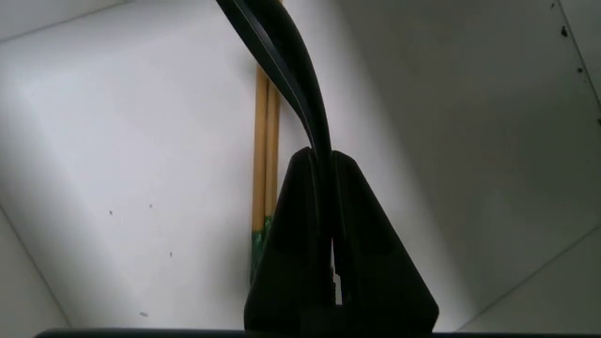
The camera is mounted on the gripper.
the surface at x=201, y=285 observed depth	17.5 cm
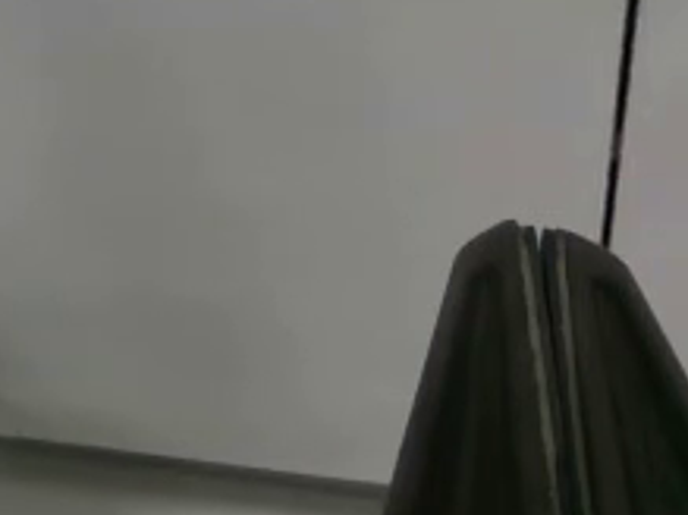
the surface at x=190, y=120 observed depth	45.8 cm
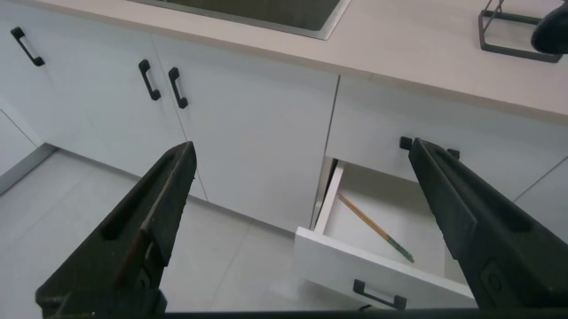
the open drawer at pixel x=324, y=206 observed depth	59.8 cm
